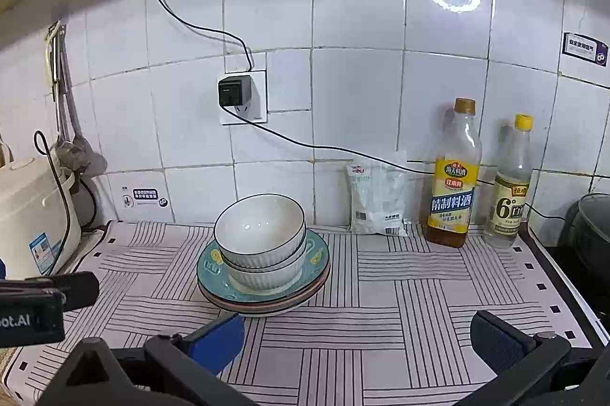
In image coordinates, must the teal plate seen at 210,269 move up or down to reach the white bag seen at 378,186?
up
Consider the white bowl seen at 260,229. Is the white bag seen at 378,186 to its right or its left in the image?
right
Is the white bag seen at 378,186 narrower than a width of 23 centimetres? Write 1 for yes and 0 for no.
1
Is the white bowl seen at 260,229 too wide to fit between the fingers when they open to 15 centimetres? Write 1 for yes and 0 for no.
0
